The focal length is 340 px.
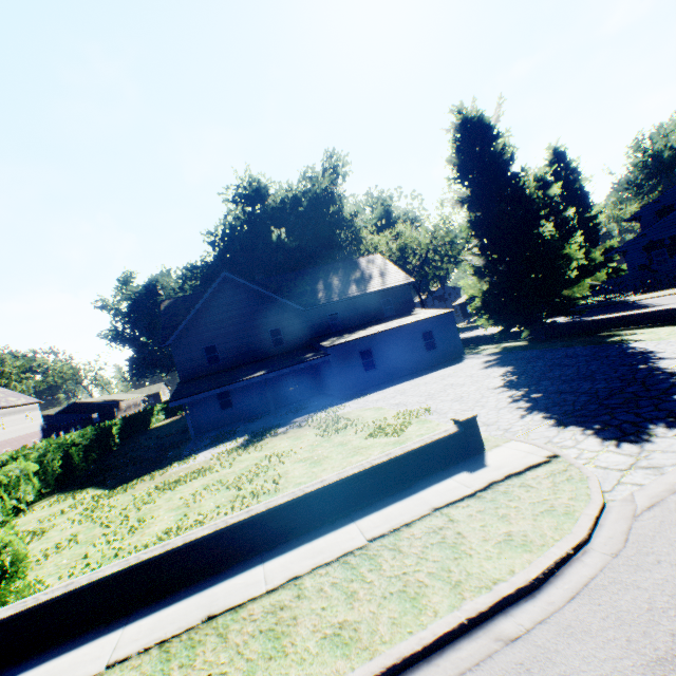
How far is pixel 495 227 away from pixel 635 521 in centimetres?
1958

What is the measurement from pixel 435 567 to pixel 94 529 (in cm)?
1111

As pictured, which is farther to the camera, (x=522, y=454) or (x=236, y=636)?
(x=522, y=454)

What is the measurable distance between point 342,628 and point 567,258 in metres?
22.2

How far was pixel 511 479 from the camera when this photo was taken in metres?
6.38

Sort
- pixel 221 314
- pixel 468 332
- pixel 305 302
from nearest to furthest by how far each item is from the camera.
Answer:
pixel 221 314
pixel 305 302
pixel 468 332

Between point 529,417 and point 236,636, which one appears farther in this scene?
point 529,417

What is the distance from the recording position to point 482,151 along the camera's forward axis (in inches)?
813

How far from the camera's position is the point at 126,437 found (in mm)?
33500

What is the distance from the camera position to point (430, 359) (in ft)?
81.0

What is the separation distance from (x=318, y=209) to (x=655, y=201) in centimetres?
3838

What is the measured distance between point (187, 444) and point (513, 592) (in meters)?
21.3

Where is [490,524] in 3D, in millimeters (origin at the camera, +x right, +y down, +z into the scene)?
(2380, 2906, 5270)

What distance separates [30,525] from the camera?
13203 millimetres

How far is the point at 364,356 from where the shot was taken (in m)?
23.8

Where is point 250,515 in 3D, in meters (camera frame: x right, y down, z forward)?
(-1.67, 3.42, 6.49)

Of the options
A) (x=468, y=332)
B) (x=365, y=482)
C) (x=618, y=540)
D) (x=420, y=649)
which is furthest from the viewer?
(x=468, y=332)

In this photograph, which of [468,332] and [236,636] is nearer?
[236,636]

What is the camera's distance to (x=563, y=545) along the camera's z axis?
4438mm

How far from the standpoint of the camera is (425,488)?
6.97m

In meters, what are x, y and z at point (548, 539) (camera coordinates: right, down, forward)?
(2.88, 2.75, 4.62)

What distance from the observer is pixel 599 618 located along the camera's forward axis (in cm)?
350

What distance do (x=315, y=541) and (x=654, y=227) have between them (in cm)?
4146
